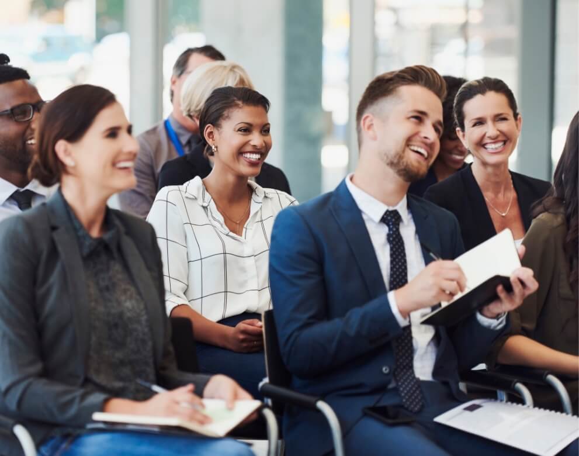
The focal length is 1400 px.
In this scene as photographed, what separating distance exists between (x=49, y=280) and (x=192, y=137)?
4259 mm

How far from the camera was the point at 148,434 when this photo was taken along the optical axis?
3.28 meters

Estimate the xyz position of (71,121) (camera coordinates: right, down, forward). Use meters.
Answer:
(-0.54, -0.26, 3.49)

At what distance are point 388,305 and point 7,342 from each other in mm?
995

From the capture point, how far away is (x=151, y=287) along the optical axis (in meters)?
3.66

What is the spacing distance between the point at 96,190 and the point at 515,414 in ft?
4.27

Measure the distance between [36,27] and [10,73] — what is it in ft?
15.6

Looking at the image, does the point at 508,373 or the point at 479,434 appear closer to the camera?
the point at 479,434

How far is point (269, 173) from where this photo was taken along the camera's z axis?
21.0 ft

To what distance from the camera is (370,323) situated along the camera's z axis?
364 centimetres

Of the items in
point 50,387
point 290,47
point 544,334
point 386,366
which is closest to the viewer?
point 50,387

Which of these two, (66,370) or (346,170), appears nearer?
(66,370)

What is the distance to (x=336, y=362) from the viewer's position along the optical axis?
376 cm

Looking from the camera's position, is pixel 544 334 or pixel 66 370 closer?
pixel 66 370

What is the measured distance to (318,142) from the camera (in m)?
9.92

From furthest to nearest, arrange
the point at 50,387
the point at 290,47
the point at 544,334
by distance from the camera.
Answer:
the point at 290,47, the point at 544,334, the point at 50,387

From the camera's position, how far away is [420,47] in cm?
1010

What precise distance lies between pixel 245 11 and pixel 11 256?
698cm

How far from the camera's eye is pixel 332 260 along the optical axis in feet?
12.8

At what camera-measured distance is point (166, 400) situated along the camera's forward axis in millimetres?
3183

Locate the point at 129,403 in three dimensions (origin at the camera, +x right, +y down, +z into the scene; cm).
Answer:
(-37, 40, 324)

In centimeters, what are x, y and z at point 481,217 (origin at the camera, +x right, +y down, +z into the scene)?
(76, -4, 556)

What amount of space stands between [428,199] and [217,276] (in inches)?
38.5
